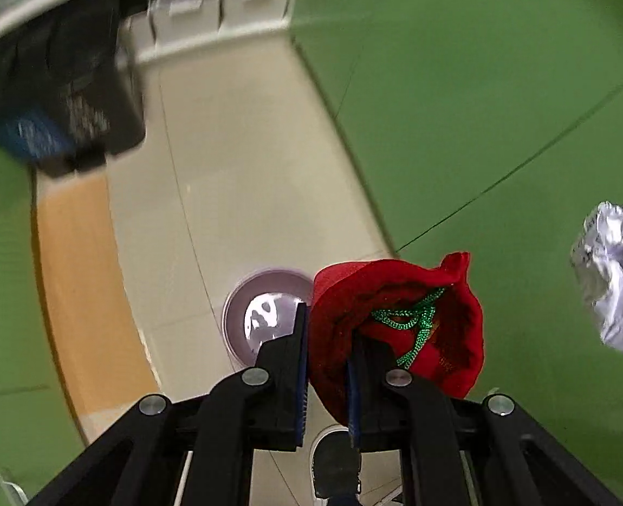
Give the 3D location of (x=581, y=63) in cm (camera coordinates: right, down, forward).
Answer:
(26.8, -18.4, 20.7)

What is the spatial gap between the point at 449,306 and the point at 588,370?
1.357ft

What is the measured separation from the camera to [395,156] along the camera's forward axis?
2.155 ft

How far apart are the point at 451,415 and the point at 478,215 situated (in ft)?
1.56

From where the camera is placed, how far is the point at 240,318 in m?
0.67

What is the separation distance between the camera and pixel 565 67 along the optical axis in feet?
0.75

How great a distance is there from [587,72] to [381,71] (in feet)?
1.42

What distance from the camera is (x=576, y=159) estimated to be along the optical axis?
266 mm

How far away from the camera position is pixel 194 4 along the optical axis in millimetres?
704

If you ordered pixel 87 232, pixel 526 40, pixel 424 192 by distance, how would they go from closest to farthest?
1. pixel 526 40
2. pixel 424 192
3. pixel 87 232

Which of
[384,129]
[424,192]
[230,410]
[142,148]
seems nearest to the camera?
[230,410]

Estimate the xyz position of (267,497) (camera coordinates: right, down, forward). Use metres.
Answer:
(-0.113, 0.615, 0.665)

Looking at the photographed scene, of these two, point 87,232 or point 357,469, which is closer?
point 357,469

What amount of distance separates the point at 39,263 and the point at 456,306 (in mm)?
1013

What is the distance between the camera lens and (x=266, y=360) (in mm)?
88

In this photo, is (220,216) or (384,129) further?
(220,216)

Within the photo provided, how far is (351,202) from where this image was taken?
87.1 centimetres

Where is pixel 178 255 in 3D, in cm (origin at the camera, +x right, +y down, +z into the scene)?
(-32.8, 0.9, 77.8)

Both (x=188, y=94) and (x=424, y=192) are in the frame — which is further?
(x=188, y=94)

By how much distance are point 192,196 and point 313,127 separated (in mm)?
392

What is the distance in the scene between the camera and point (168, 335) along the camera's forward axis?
0.73 meters

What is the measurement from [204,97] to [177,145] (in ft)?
0.59

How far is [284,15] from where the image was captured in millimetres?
879
